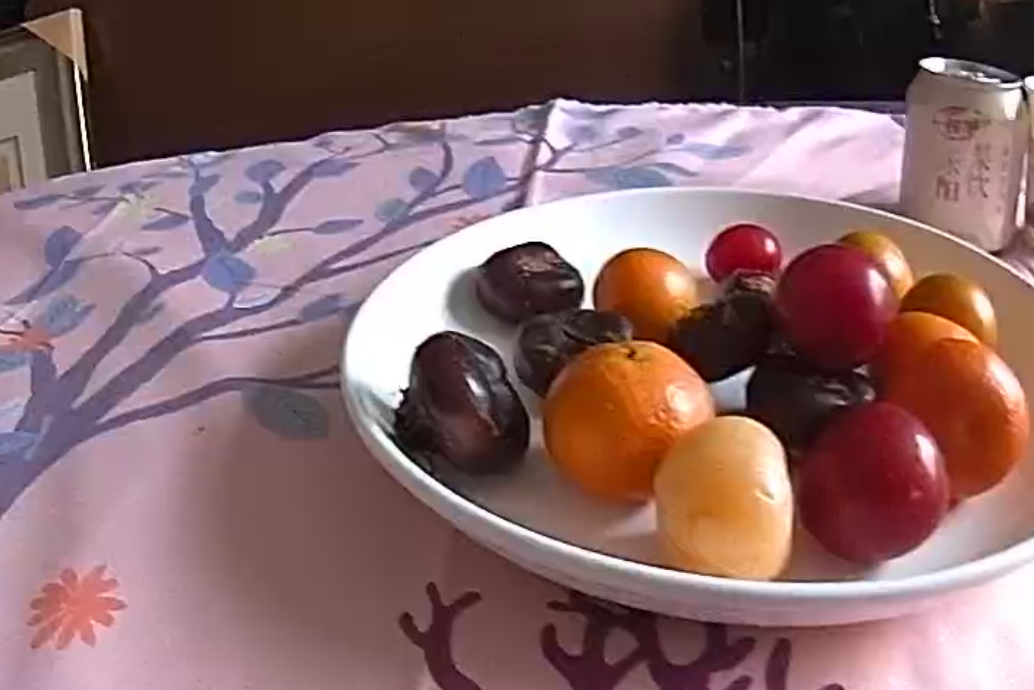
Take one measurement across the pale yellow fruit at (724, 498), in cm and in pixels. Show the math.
Real size ≈ 3.2 cm
Endpoints: (653, 498), (791, 498)
Size in pixels = 791 − 653 = 138 px
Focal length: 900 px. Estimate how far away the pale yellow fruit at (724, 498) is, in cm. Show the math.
Depth = focal length × real size / size in pixels = 900 × 3.2 / 138 = 20.9 cm
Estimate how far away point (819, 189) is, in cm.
46.1
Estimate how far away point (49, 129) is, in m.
1.046
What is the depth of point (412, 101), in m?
1.115
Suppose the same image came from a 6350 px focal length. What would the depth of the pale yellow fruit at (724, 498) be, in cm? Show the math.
Depth = focal length × real size / size in pixels = 6350 × 3.2 / 138 = 147.2 cm
